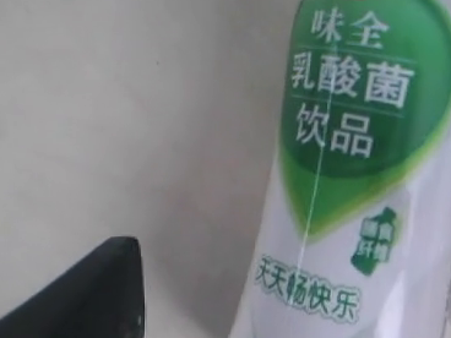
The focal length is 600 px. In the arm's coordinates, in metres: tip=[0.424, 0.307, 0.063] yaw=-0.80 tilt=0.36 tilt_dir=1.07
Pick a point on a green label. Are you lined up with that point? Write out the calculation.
Green label: at (371, 150)
Going straight down, the gripper lands at: (312, 247)
Gap right in the image: about 0.013 m
Gap up in the image: about 0.024 m
Image right, in the arm's axes = (cos(yaw), sin(yaw)) = (cos(-0.80), sin(-0.80)) = (0.697, -0.717)
Image up, in the arm's axes = (-sin(yaw), cos(yaw)) = (0.717, 0.697)
Move = gap right * image right + gap up * image up = 0.013 * (0.697, -0.717) + 0.024 * (0.717, 0.697) = (0.026, 0.007) m
Target = tip + move = (0.424, 0.307) + (0.026, 0.007) = (0.450, 0.314) m
Length of the move = sqrt(0.026^2 + 0.007^2) = 0.027 m
Lined up (within 0.02 m)? 0.027 >= 0.02, so no
